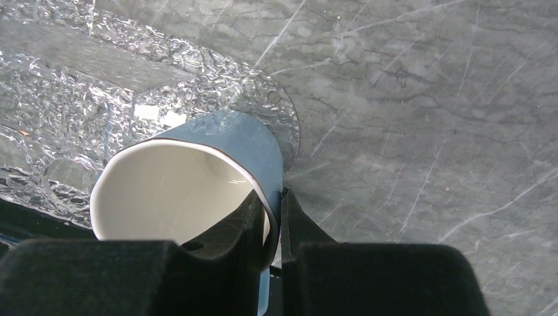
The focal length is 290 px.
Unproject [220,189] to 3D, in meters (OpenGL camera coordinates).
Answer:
(-0.047, -0.024, -0.212)

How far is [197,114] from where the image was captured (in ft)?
0.75

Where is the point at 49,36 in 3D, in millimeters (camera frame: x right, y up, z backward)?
(-181, 93, -218)

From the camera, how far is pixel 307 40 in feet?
0.67

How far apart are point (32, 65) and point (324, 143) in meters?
0.24

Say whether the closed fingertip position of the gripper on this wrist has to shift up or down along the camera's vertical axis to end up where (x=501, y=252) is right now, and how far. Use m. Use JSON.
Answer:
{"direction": "down", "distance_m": 0.067}

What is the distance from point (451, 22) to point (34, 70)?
31.9 cm

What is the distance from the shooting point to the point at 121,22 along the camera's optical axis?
0.21 meters

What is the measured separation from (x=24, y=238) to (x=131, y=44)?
23.8 cm

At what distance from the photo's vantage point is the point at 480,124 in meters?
0.21

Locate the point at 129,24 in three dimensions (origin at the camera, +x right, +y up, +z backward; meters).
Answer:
(-0.115, 0.098, -0.210)

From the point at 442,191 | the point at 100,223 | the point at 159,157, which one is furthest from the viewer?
the point at 442,191

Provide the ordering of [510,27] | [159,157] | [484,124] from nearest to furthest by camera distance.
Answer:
[159,157] → [510,27] → [484,124]

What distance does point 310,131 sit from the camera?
0.745ft

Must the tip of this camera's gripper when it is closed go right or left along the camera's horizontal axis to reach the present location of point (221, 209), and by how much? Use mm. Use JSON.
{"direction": "left", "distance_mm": 38}

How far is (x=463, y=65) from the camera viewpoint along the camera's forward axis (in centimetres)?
20.1

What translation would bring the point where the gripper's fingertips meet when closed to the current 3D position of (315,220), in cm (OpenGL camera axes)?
(3.4, -3.9, -10.6)

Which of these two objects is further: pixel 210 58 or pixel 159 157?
pixel 210 58

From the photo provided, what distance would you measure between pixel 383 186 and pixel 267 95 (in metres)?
0.12

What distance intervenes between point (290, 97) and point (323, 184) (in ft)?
0.25

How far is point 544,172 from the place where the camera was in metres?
0.22

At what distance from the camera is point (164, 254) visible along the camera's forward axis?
3.3 cm

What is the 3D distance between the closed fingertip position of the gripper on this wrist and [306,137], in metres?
0.09

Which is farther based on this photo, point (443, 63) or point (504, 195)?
point (504, 195)

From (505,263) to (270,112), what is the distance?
0.25 m

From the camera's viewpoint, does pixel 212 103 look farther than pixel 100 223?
Yes

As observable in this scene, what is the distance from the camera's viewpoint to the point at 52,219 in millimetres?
278
